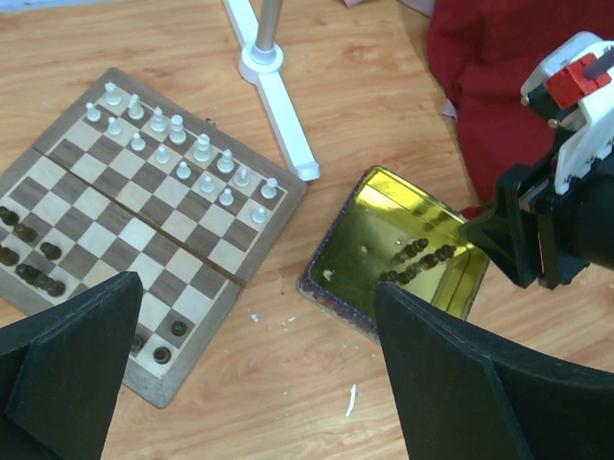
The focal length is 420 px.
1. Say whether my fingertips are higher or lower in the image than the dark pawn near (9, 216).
lower
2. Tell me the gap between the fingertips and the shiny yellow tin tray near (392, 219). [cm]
40.8 cm
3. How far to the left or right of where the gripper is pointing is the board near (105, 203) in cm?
17.1 cm left
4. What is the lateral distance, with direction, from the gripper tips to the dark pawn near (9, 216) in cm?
25.9 cm left
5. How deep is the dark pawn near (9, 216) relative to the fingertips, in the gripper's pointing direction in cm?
20.0 cm
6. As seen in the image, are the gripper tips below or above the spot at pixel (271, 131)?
below
